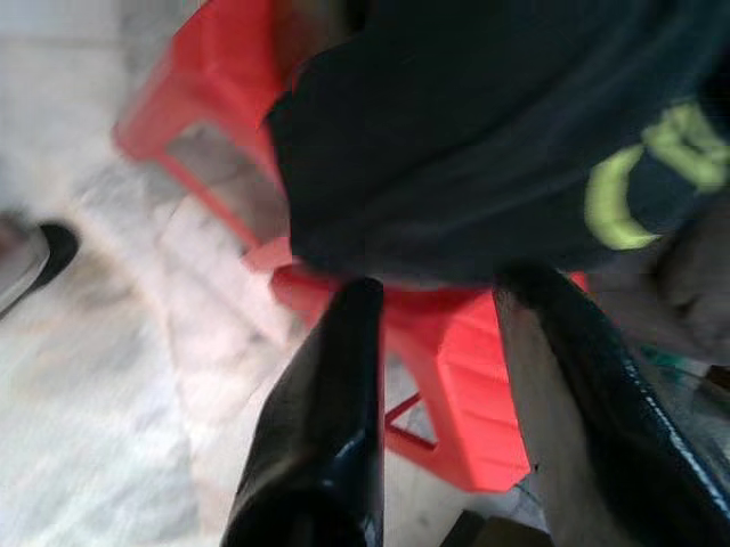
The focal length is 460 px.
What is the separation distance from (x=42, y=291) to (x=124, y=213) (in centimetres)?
15.6

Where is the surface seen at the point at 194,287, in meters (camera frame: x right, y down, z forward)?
(-0.273, 0.034, 0.755)

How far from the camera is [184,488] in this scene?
76.9 centimetres

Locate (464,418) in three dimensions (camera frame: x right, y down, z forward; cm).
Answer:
(10.9, 16.1, 48.9)

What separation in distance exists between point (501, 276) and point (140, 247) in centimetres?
72.4

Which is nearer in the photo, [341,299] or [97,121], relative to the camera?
[341,299]

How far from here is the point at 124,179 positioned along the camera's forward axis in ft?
2.305

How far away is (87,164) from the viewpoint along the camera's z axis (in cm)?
68.2

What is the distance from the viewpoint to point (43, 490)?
2.233ft

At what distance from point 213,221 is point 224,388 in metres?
0.284

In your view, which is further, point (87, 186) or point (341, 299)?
point (87, 186)

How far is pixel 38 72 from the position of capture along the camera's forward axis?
2.151 feet

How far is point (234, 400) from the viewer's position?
2.628 feet

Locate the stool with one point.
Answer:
(456, 343)

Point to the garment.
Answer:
[480,127]

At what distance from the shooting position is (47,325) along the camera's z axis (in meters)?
0.666

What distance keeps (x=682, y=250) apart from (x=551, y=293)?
3.107 feet

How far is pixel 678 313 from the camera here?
880 mm

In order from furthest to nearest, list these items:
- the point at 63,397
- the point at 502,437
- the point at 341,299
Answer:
the point at 63,397
the point at 502,437
the point at 341,299
